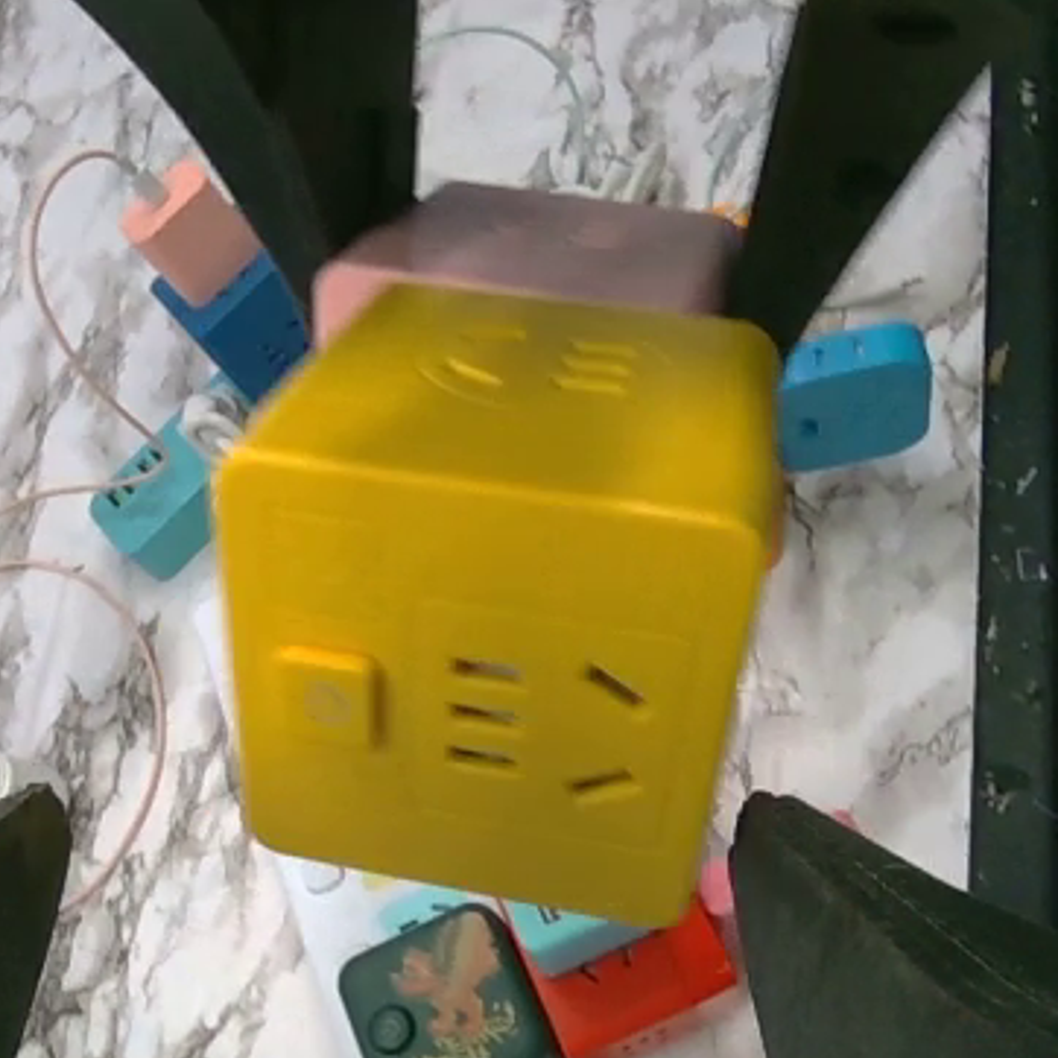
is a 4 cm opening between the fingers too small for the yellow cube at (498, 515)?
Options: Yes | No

Yes

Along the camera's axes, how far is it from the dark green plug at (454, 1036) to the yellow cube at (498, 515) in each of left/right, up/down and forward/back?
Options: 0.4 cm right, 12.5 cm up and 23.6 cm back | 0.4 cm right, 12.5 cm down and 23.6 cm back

0.4 cm right, 12.5 cm up and 23.6 cm back

